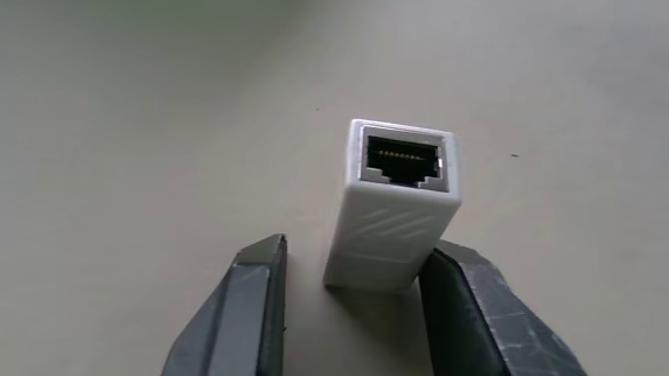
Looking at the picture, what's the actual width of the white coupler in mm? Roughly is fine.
18mm
